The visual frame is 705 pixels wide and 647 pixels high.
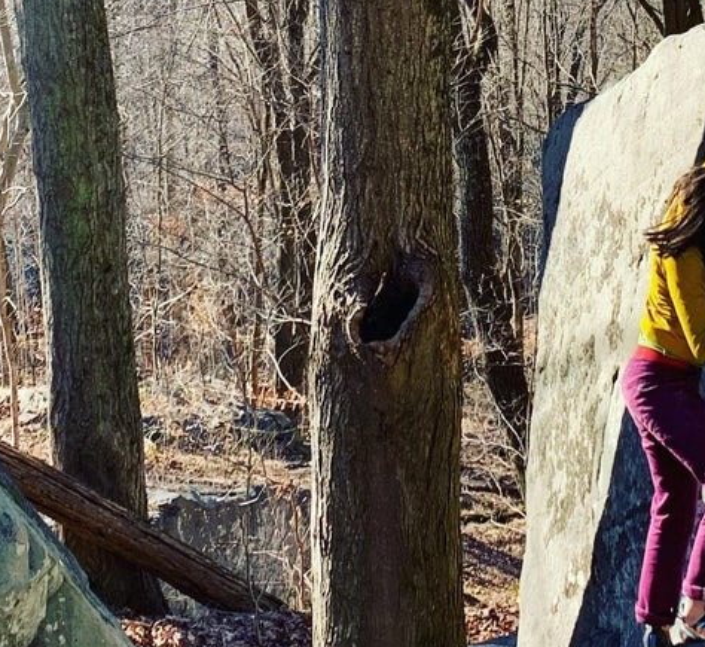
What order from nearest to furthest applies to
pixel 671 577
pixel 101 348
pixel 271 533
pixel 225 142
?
1. pixel 671 577
2. pixel 101 348
3. pixel 271 533
4. pixel 225 142

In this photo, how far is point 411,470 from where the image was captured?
5.01 m

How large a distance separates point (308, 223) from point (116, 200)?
543 cm

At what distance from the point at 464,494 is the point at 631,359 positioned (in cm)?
807

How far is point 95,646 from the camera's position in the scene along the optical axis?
4.66m

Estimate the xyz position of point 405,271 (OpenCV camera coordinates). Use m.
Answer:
(0.18, -0.18, 4.90)

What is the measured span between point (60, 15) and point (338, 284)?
2.75 m

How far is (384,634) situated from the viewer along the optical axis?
505cm

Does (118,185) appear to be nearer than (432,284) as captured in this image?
No

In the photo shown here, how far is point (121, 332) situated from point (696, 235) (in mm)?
3743

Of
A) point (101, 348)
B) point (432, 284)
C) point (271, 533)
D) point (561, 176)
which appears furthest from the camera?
point (271, 533)

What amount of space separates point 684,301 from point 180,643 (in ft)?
11.5

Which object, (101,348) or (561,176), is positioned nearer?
(561,176)

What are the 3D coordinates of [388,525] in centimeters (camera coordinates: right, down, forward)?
(13, 70, 504)

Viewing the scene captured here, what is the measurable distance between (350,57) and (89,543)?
10.4 feet

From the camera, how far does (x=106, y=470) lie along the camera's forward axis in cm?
709

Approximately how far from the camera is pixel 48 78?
22.7 feet

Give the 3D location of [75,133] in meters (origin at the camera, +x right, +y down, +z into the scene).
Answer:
(-1.34, -0.92, 6.95)

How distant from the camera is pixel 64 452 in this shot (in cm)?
710

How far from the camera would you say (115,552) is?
6971 mm

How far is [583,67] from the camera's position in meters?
14.7

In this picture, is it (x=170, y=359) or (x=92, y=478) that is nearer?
(x=92, y=478)

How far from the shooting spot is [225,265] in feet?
48.0
